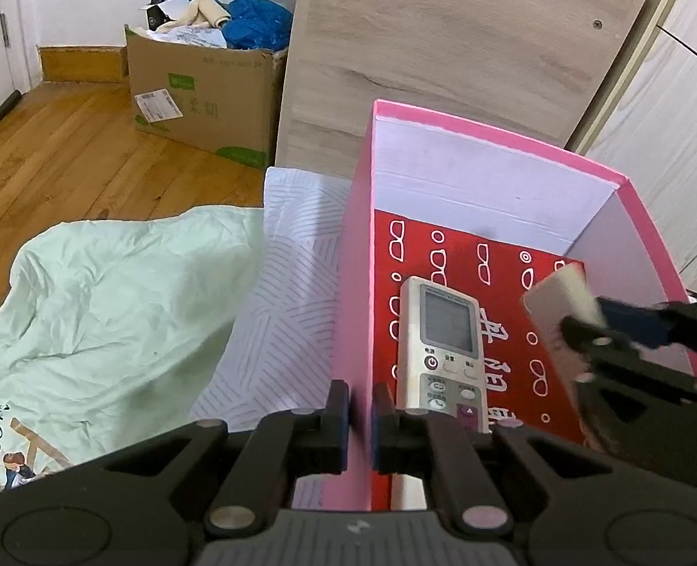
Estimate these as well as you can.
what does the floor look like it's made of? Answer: Wood planks
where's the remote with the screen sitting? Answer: It's in the open box, on top of the red sheet with glasses drawings.
Am I right that the brown cardboard box located at (200, 93) is closer to the camera than the white remote located at (440, 349), or not? (Y/N) Answer: N.
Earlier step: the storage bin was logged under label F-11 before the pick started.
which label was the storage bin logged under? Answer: The storage bin was logged under label F-11.
Estimate the depth separation of the wood floor located at (63, 168) relative to the wooden cabinet located at (454, 47). Tell me briefly. Answer: by 25.6 cm
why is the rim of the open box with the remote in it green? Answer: It isn't green, the rim of that box is pink.
